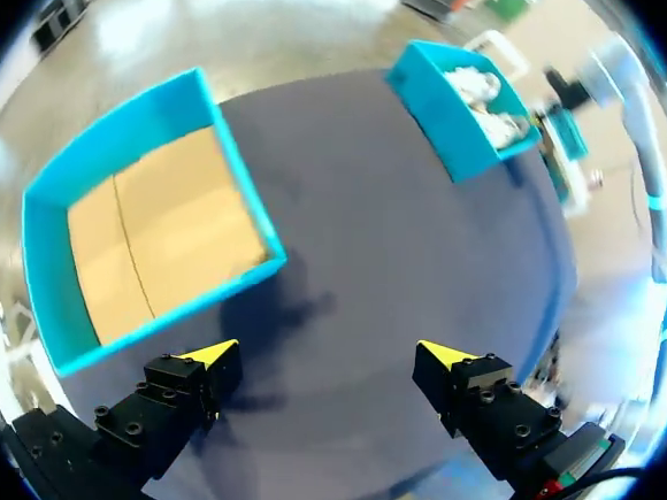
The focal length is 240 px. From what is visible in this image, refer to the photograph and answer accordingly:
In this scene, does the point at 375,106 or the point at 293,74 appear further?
the point at 293,74

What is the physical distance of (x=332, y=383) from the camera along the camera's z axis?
1.172 ft

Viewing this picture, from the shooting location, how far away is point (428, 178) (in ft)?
1.505

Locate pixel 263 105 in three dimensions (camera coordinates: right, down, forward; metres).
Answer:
(-0.130, -0.274, 0.387)

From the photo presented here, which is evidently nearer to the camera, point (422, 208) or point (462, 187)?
point (422, 208)

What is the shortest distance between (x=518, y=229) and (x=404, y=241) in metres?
0.407

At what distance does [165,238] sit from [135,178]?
0.132m

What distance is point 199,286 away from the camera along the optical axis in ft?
1.041

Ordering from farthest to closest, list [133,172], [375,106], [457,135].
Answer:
[375,106] → [457,135] → [133,172]

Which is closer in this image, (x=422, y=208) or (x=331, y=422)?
(x=331, y=422)

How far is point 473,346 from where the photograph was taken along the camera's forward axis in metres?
0.443

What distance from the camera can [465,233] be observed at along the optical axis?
0.468m

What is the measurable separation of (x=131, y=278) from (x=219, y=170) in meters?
0.228

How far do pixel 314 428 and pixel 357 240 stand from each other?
33.6cm

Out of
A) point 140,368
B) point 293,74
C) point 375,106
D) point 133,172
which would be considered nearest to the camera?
point 140,368

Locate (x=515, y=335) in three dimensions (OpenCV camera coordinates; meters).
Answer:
(0.493, 0.227, 0.491)

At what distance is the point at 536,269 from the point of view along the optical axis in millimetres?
548

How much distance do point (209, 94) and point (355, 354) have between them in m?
0.435

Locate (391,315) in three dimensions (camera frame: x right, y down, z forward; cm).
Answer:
(10.0, 11.2, 39.8)

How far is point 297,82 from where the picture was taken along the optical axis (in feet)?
1.353

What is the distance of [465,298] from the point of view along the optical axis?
1.470 ft

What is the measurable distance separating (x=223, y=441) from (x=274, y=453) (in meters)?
0.092

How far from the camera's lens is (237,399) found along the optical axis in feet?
1.025
